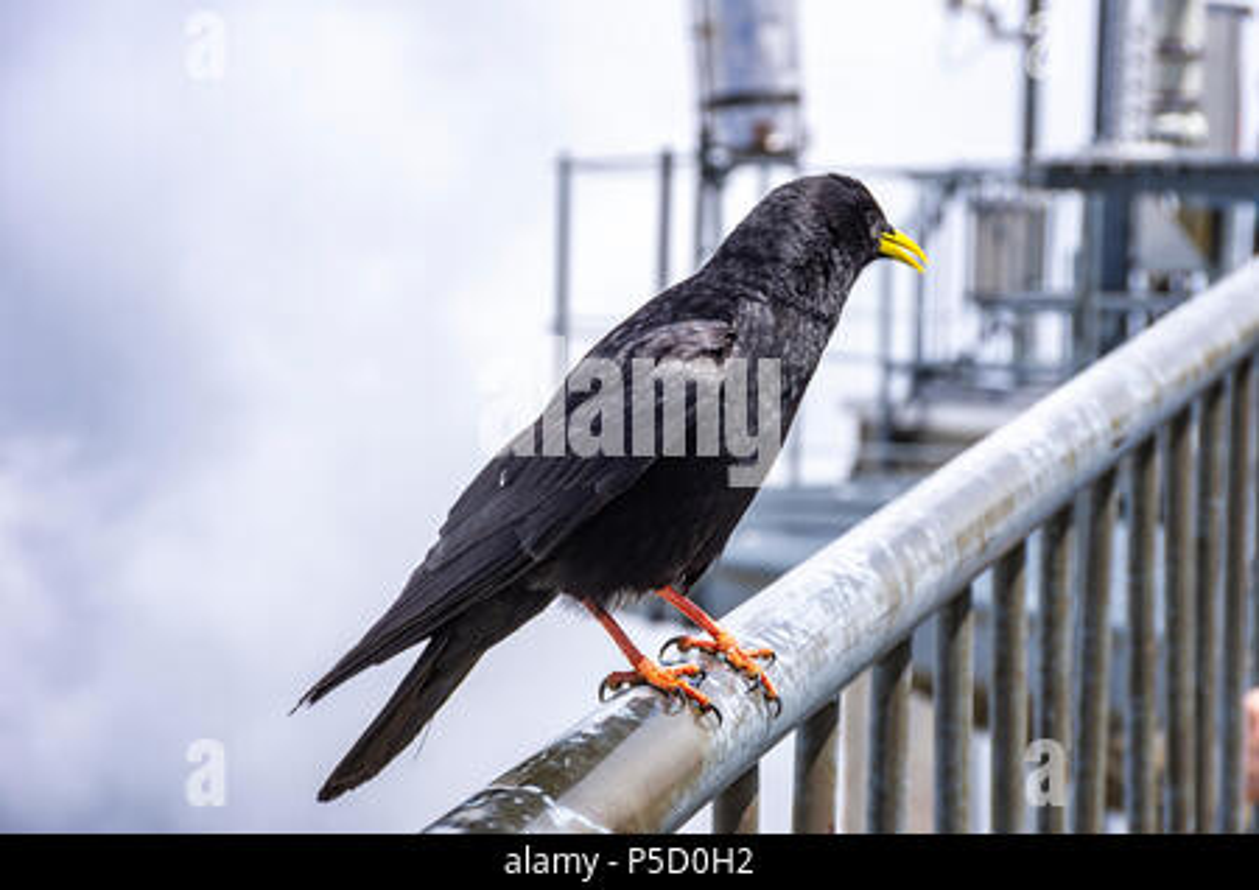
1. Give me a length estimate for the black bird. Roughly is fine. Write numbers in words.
Three hundred sixty-three millimetres.
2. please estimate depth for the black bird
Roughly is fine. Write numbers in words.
Nine hundred ninety-seven millimetres.
